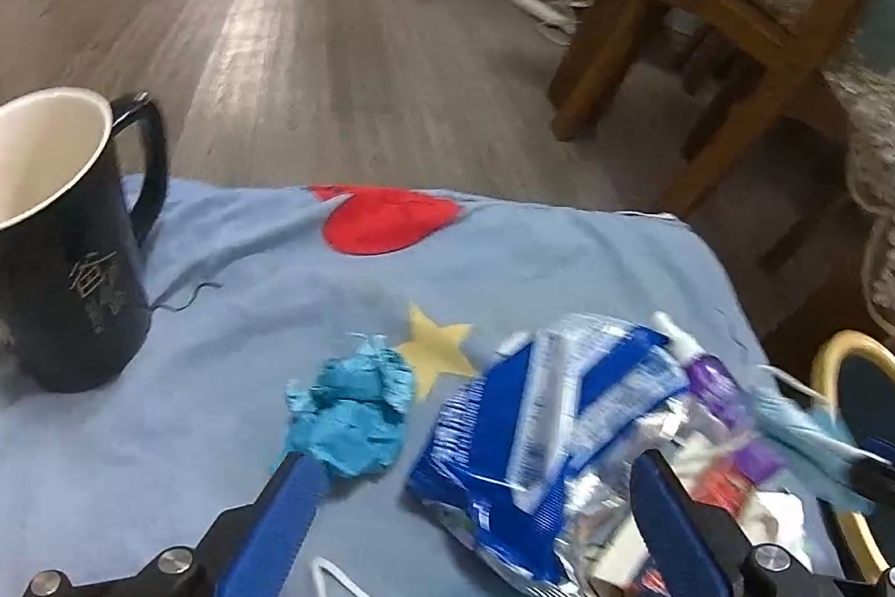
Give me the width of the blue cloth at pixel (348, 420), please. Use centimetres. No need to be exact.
I'd put it at 5 cm.

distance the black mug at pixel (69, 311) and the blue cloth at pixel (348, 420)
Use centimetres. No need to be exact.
Roughly 12 cm in a straight line.

